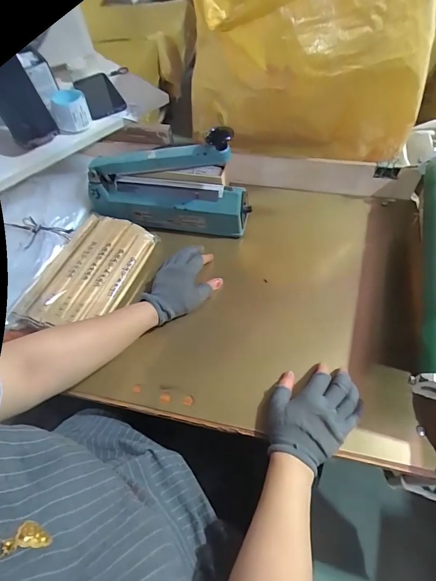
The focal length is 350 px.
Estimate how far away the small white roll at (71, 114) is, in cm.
67.5
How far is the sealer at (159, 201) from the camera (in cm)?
62.6
